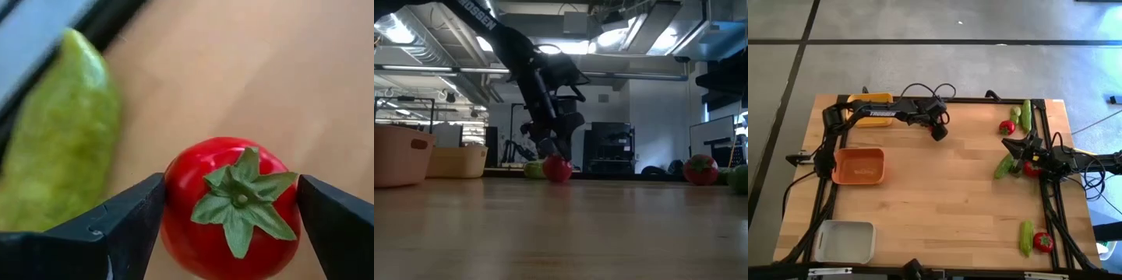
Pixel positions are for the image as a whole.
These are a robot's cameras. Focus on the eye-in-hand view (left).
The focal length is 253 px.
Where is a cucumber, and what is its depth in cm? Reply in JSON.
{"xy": [52, 140], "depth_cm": 13.8}
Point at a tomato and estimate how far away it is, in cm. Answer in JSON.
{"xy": [228, 206], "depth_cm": 9.2}
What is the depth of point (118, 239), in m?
0.064
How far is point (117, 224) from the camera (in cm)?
6.3
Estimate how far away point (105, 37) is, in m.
0.184
